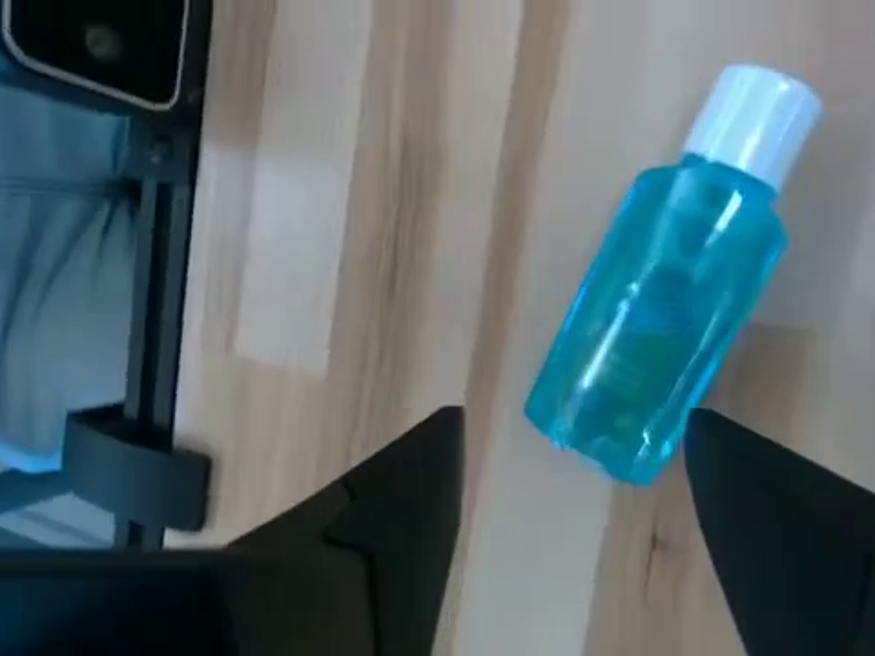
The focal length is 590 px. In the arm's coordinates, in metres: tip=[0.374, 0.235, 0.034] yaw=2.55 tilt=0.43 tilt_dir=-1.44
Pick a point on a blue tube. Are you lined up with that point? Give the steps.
Blue tube: at (658, 314)
Where the gripper would land: (595, 412)
Offset right in the image ≈ 0.013 m
Offset up in the image ≈ 0.022 m
Image right, in the arm's axes = (cos(yaw), sin(yaw)) = (cos(2.55), sin(2.55)) = (-0.830, 0.558)
Image up, in the arm's axes = (-sin(yaw), cos(yaw)) = (-0.558, -0.830)
Move = offset right × image right + offset up × image up = 0.013 × (-0.830, 0.558) + 0.022 × (-0.558, -0.830) = (-0.023, -0.011) m
Target = tip + move = (0.374, 0.235) + (-0.023, -0.011) = (0.351, 0.224) m
Distance to move = √((-0.023)² + (-0.011)²) = 0.025 m
Lined up (within 0.02 m)? 0.025 ≥ 0.02, so no
